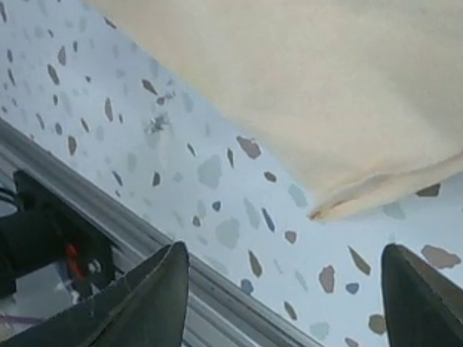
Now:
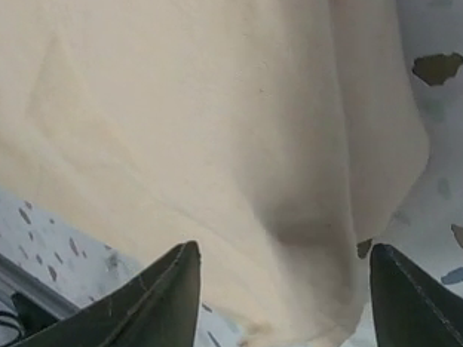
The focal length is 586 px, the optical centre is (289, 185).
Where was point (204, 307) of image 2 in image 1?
[266, 177]
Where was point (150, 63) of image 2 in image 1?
out of view
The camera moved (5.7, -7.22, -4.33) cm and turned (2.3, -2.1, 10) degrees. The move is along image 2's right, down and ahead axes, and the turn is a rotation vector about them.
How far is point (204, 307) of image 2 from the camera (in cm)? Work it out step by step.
Match in image 1: (266, 177)
Lens distortion: small
Corrected for the turn = (266, 177) rotated by (-2.3, 2.1, -10) degrees = (288, 203)
Shift in y = 203 - 307 = -104 px
Pixels from centre = 203 - 185 = 18 px
Depth = (focal length * move down - pixels from centre * move ahead) / shift = (586 * (-7.22) - 18 * (-4.33)) / (-104) = (-4230.92 - (-77.94)) / (-104) = -4152.98 / (-104) = 39.9 cm
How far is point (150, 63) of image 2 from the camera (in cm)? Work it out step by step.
Match in image 1: out of view, so can't triangulate
Estimated depth: about 18.2 cm
